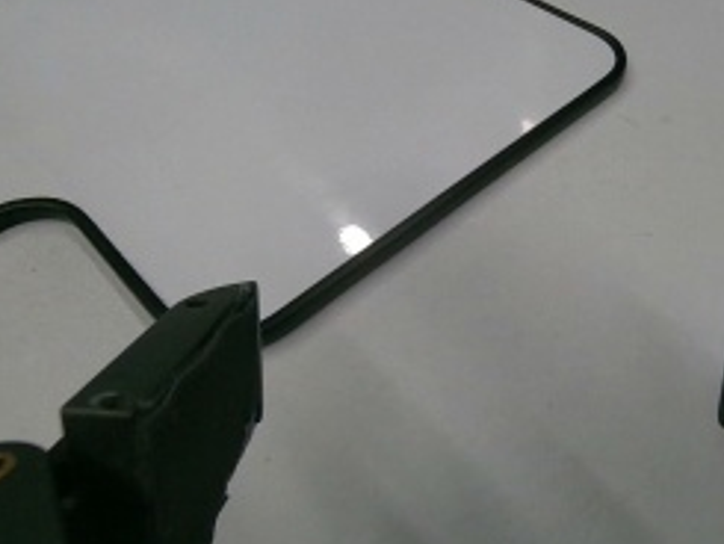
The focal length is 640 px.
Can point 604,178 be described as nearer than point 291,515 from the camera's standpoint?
No

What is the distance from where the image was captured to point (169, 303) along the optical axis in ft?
0.520

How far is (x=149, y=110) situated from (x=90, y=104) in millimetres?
20

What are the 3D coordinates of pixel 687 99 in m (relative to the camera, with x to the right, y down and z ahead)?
(0.098, -0.052, 0.185)

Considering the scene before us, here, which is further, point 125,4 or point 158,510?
point 125,4

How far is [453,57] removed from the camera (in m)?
0.204

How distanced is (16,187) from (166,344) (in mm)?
137

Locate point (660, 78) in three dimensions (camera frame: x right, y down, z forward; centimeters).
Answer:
(9.4, -6.1, 19.2)

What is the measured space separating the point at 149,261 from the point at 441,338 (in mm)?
76

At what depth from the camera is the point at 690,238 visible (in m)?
0.154

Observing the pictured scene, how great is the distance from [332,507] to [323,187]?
8.4 centimetres

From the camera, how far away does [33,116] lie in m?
0.209

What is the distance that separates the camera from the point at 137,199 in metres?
0.181

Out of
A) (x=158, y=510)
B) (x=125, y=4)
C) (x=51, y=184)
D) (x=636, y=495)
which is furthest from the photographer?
(x=125, y=4)

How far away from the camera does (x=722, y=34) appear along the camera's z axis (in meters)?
0.203

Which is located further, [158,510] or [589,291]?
[589,291]

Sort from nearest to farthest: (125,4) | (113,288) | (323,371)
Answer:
(323,371)
(113,288)
(125,4)

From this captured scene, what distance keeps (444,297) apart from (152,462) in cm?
9.6

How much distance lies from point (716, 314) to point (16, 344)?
164 mm

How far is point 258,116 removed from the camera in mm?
196

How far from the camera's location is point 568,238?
0.159 m

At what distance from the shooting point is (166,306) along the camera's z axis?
0.158 m

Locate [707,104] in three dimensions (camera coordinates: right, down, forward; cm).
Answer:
(10.4, -5.0, 18.3)
